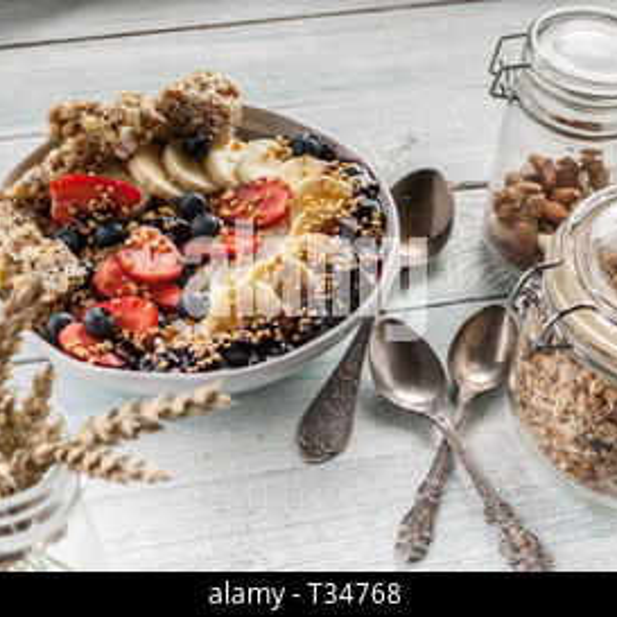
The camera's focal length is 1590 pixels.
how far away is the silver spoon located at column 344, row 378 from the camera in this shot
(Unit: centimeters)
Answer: 71 cm from the camera.
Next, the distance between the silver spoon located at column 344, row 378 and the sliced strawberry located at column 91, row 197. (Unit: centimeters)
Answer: Best guess: 14 cm.
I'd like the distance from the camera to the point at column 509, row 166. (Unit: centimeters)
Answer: About 77 cm from the camera.
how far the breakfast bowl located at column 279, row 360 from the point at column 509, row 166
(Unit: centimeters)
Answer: It comes to 17 cm.
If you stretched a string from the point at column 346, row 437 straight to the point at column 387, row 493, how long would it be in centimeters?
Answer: It comes to 3 cm.
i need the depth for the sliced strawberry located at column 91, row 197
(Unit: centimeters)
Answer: I'd say 73 cm.
